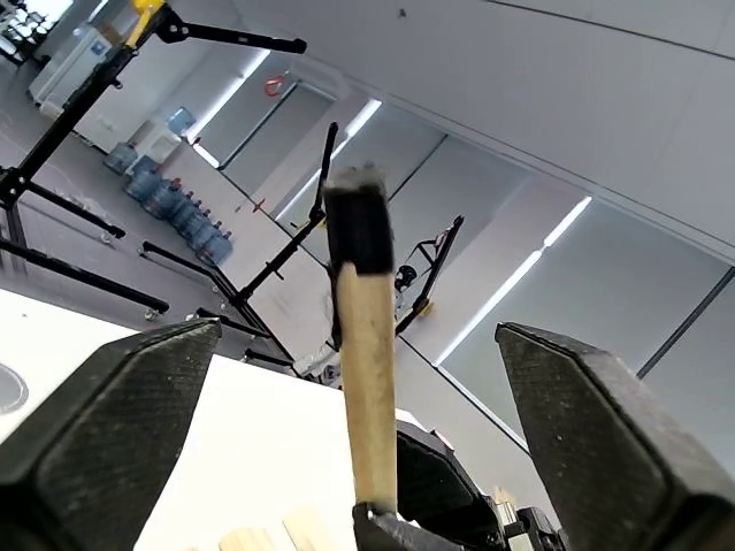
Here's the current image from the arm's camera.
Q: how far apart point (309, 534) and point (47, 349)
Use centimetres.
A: approx. 29.8cm
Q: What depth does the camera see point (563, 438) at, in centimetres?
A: approx. 6.6cm
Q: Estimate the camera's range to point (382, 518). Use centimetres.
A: approx. 10.9cm
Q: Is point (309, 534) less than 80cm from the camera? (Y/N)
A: Y
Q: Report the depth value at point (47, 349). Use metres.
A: approx. 0.300m
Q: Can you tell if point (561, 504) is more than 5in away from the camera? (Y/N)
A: N
